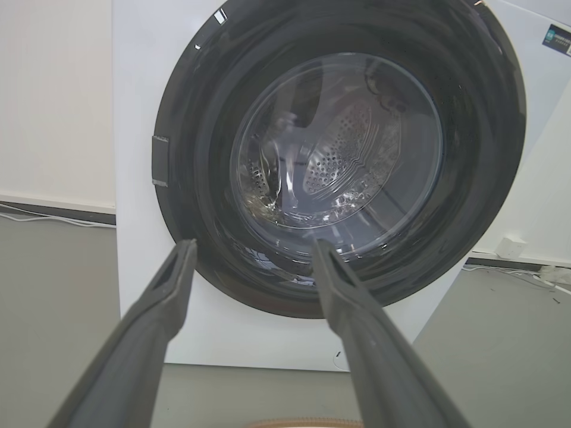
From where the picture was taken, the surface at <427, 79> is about 359 mm away.
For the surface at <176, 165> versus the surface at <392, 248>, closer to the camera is the surface at <176, 165>.
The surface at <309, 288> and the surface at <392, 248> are 145 mm apart.
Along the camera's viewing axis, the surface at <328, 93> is 379 mm out.
